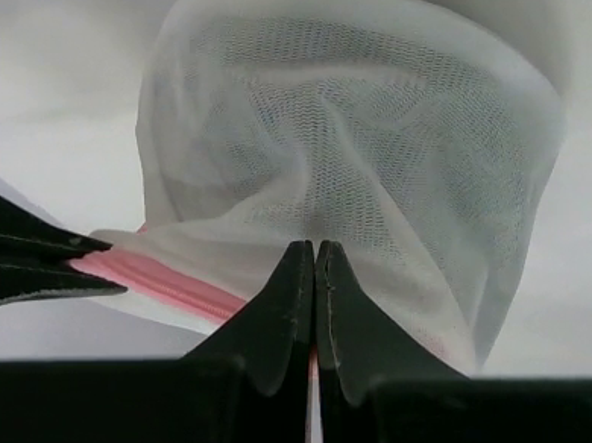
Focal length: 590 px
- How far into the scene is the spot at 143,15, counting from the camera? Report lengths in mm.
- 289 mm
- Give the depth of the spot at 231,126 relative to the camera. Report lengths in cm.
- 19.8 cm
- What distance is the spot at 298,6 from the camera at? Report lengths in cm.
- 19.7 cm
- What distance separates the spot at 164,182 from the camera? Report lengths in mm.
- 211 mm
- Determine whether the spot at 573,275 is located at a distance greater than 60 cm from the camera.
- No
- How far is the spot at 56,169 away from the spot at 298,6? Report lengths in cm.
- 41.5 cm
